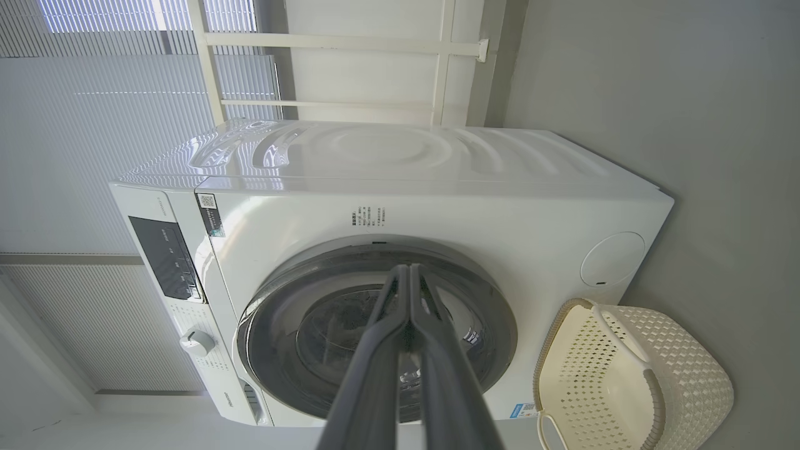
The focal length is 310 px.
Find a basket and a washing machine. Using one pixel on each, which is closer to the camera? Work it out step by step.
Basket: at (634, 391), depth ~ 54.1 cm
Washing machine: at (276, 213), depth ~ 39.2 cm
Comparison: 39.2 < 54.1
Closer: washing machine
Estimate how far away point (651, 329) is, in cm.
36.7
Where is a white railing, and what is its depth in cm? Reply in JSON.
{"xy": [442, 47], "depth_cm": 102.5}
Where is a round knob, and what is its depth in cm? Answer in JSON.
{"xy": [195, 341], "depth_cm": 49.4}
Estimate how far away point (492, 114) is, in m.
1.095
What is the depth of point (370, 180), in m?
0.418
